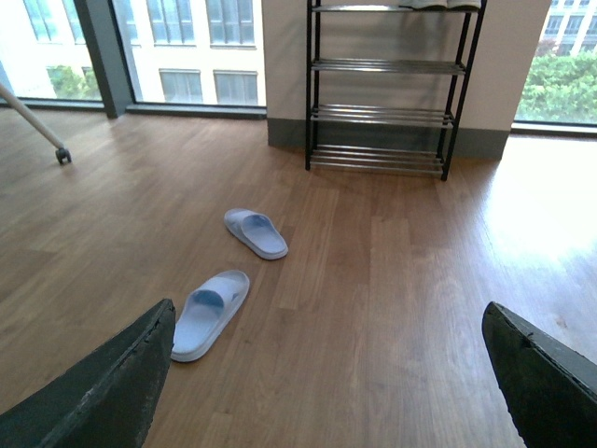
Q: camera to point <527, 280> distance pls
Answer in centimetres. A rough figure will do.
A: Roughly 86 cm.
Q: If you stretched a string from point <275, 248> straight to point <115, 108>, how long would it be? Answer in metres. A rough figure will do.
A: Roughly 1.43 m.
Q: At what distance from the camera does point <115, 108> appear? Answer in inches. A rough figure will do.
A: Roughly 73 in.
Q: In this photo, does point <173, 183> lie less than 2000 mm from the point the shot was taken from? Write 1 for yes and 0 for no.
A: 1
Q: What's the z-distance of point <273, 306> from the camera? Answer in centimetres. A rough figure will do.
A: Roughly 80 cm.
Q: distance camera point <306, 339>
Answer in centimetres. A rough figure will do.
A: Roughly 73 cm.
